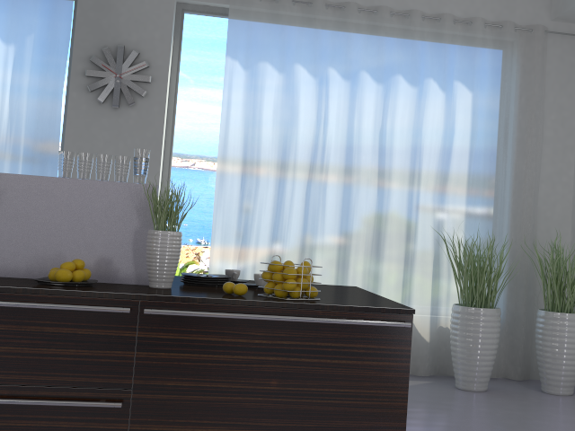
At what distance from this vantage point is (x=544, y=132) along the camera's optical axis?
22.8 ft

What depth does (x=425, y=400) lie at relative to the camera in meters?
5.73

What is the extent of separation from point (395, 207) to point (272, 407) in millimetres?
3773

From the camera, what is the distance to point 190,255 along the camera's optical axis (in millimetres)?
6746

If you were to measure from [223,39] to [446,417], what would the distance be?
11.8 feet

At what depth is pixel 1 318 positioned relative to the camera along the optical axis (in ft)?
10.1

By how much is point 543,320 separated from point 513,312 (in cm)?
58

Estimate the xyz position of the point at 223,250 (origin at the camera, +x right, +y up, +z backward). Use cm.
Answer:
(-52, -28, -657)

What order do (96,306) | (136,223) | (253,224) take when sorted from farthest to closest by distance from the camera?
(253,224), (136,223), (96,306)

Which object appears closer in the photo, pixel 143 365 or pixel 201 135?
pixel 143 365

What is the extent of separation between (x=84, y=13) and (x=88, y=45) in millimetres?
254

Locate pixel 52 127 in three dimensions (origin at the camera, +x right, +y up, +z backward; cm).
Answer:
(-185, 70, -644)

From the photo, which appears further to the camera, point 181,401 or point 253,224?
point 253,224

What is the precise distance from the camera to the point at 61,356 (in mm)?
3095

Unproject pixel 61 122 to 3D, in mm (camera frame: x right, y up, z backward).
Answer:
(-1843, 764, -6652)

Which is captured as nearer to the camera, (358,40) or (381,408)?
(381,408)

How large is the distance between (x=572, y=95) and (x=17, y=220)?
5.19m

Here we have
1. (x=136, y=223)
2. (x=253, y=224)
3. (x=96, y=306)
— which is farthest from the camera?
(x=253, y=224)

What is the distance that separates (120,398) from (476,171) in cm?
446

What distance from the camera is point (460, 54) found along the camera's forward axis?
22.4 feet

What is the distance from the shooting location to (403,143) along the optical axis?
265 inches

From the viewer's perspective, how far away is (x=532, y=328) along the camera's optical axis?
22.5ft

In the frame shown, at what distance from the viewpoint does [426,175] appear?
22.2 feet
